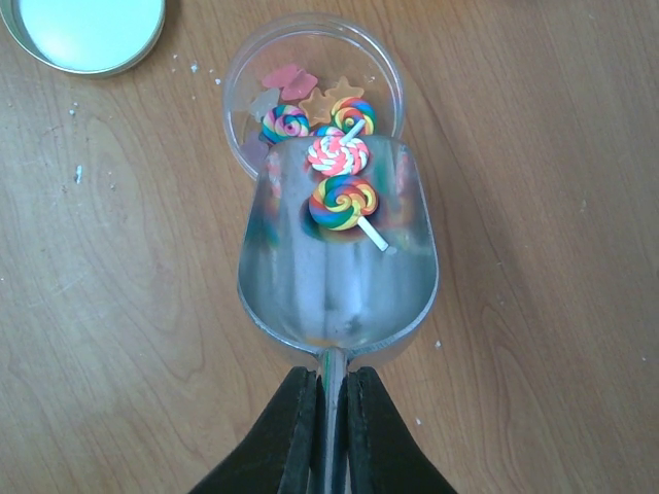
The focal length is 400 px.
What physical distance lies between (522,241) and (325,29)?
0.577 ft

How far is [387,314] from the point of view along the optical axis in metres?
0.12

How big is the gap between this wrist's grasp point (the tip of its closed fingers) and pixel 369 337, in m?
0.03

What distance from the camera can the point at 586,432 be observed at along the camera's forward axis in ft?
0.83

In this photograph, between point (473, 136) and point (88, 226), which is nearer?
point (88, 226)

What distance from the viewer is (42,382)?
22.3cm

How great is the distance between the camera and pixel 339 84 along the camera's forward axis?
231mm

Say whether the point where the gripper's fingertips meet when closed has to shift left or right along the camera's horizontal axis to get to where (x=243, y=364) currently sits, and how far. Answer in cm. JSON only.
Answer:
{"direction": "left", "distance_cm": 5.1}

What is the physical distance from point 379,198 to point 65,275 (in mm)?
186

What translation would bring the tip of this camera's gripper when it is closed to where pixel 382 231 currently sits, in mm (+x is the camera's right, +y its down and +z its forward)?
(17, -39, 47)

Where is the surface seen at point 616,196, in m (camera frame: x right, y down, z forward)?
(0.185, -0.032, 0.258)

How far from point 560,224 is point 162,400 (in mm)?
264

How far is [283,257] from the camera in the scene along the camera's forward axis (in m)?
0.13

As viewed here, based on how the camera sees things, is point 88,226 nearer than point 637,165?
Yes

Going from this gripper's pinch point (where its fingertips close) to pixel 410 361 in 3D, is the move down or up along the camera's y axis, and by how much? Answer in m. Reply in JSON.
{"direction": "down", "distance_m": 0.036}

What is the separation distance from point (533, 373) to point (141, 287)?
243mm

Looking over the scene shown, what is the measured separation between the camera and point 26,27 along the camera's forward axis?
222 millimetres

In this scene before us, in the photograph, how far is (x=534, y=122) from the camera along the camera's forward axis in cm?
25.3

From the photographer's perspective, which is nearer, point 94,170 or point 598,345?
point 94,170

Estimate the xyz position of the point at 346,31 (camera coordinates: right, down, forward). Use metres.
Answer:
(0.010, -0.126, 0.234)

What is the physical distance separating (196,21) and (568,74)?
233 millimetres

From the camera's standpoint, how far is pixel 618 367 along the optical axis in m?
0.26

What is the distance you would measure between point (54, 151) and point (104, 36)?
0.07 metres

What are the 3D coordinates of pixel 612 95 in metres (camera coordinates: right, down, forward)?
(0.183, -0.098, 0.258)

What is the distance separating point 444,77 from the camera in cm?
24.8
